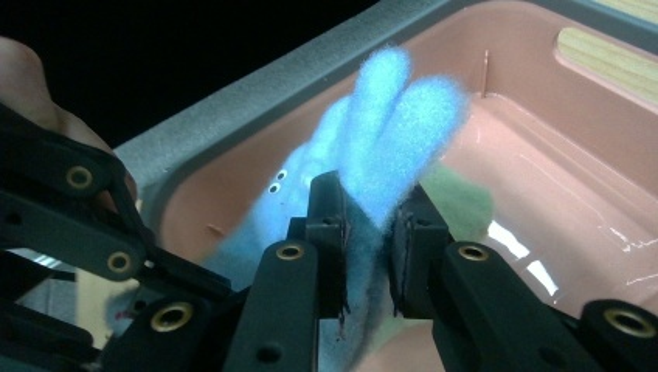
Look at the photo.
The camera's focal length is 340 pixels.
### Depth-wise, the spot at (277, 251) or the spot at (275, 130): which comes first?
The spot at (277, 251).

### the depth at the spot at (505, 225)?
Approx. 8.4 in.

### If I drew a straight line from the spot at (81, 192) to the spot at (277, 251), how long would it be?
Approx. 1.7 in.

### Tell me the distance from the viewpoint to the spot at (157, 289).
Approx. 3.0 in.

